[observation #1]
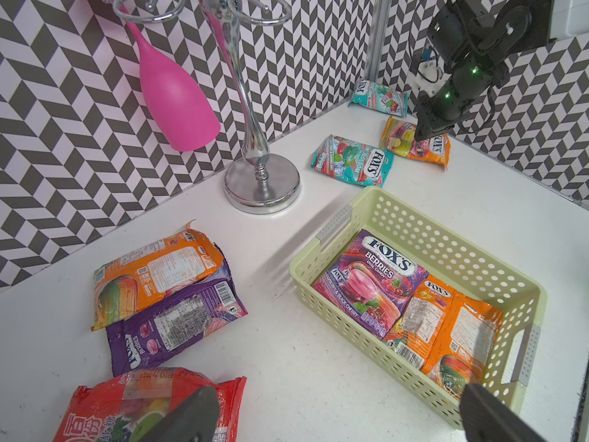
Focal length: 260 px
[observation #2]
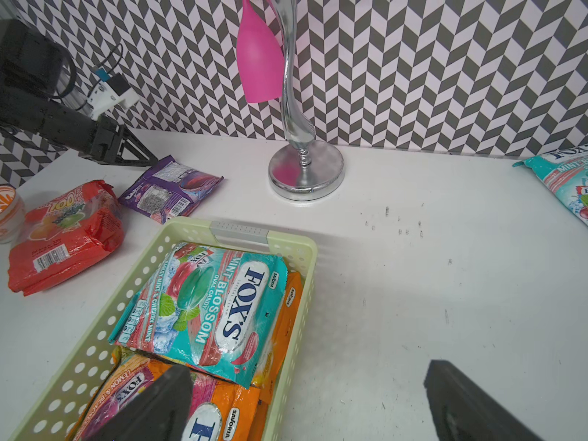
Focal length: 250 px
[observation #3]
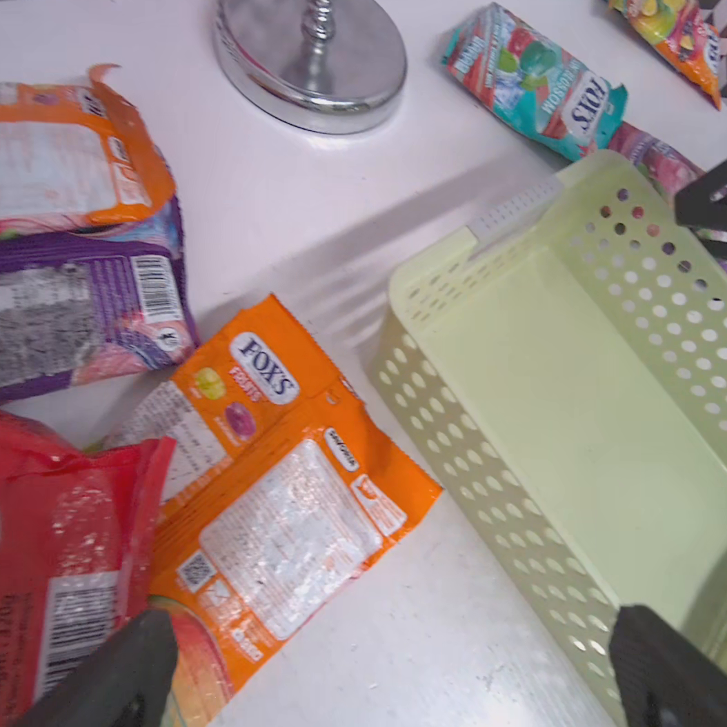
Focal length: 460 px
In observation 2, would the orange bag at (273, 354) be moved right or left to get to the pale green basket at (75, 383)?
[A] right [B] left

B

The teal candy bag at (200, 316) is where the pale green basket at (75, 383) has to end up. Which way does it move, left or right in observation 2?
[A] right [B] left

A

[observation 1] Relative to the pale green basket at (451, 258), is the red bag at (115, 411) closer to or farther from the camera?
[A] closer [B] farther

A

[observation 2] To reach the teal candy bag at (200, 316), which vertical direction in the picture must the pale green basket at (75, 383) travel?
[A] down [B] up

B

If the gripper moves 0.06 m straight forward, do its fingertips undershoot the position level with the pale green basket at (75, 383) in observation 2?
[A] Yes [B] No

A

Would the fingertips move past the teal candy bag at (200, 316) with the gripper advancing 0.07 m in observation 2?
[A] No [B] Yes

A

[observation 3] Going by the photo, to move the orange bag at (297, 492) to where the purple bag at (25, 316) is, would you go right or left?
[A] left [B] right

A

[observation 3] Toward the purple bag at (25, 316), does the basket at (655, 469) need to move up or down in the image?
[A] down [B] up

B

